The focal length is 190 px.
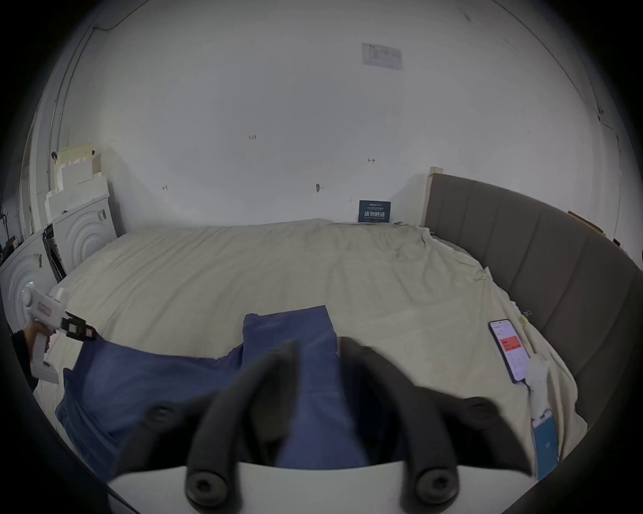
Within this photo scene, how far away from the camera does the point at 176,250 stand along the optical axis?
0.65m

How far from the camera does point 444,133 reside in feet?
2.53

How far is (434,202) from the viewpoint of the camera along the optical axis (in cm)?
79.2

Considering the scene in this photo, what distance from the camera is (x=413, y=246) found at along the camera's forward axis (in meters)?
0.67

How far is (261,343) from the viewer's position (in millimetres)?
305

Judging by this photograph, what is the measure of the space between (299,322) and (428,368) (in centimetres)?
25.5

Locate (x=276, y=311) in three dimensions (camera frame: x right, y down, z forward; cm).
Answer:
(-9.7, 11.7, 39.3)

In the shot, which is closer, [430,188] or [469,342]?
[469,342]

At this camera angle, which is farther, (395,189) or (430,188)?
(395,189)

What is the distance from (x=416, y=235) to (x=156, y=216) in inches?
62.33

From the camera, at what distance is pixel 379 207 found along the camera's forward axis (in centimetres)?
98.4

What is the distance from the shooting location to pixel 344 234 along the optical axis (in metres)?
0.79

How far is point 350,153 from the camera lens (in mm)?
857

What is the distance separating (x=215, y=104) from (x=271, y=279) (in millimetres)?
1004

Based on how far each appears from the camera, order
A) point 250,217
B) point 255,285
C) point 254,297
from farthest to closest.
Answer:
point 250,217, point 255,285, point 254,297

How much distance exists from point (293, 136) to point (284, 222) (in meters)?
0.46

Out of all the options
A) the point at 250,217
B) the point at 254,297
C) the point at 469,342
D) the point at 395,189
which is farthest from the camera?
the point at 250,217

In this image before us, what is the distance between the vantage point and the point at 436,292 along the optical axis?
1.399 feet

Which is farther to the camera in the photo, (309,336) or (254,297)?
(254,297)

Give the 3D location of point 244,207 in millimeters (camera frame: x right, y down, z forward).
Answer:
(-424, -275, 975)

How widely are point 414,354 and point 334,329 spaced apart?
160mm

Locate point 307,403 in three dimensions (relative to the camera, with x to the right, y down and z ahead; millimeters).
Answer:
(-21, 210, 221)

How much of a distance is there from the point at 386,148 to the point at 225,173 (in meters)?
0.86
